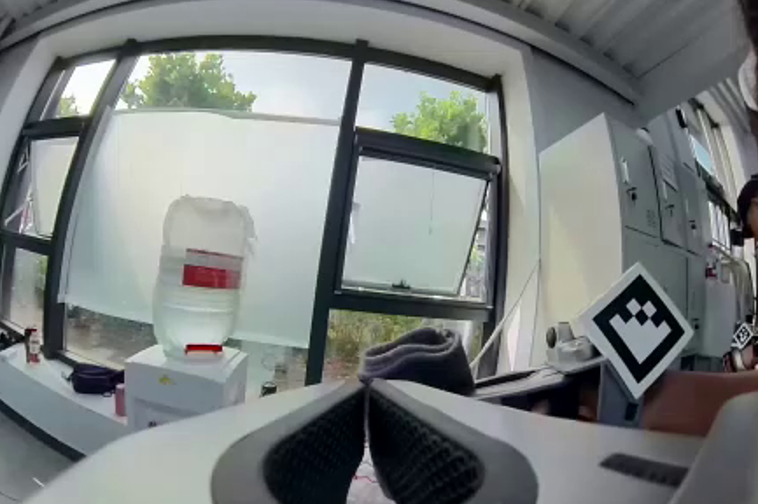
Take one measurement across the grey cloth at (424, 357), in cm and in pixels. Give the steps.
True size ≈ 7.9 cm
Endpoints: (365, 350), (468, 363)
Size in pixels = √((468 - 365)² + (363 - 350)²) = 104 px
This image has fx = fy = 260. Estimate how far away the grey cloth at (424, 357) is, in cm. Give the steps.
Distance from the camera = focal length · true size / size in pixels = 260 · 7.9 / 104 = 19.8 cm
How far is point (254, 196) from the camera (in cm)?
132.0
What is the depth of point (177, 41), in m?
1.342
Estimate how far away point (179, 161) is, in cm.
129.8
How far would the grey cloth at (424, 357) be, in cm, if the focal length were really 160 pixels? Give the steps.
Distance from the camera = focal length · true size / size in pixels = 160 · 7.9 / 104 = 12.2 cm
